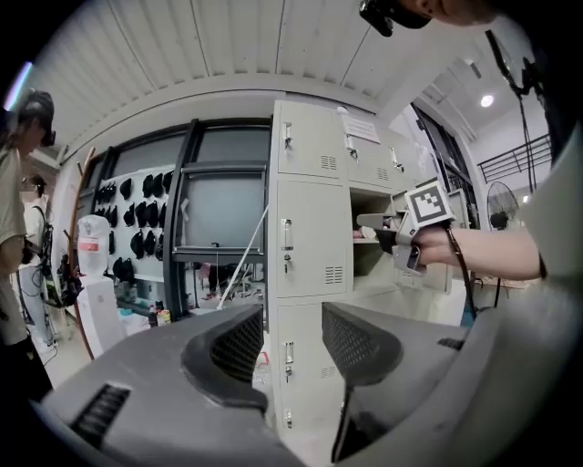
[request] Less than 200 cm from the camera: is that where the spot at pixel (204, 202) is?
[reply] yes
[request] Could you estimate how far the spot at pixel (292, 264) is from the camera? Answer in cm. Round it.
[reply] roughly 46 cm
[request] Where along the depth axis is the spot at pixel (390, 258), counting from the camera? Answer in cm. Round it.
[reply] roughly 57 cm
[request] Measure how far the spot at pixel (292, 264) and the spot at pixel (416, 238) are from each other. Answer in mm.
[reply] roughly 359 mm
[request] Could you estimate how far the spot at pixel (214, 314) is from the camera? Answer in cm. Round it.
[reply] roughly 8 cm
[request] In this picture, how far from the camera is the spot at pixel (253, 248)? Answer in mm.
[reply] roughly 1154 mm
